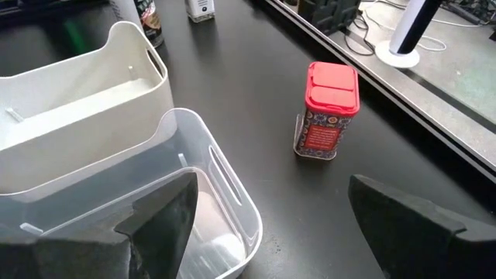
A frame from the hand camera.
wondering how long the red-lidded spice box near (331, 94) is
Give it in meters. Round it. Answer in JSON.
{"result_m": 0.10}
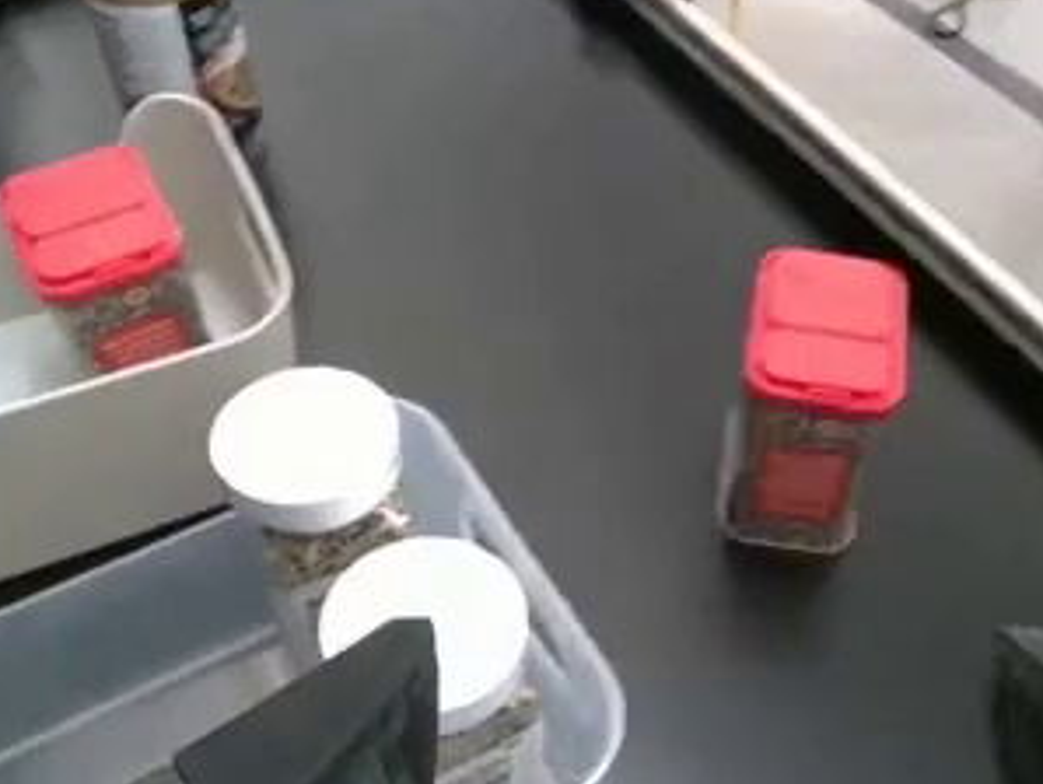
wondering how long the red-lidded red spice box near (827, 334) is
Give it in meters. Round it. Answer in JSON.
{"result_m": 0.10}
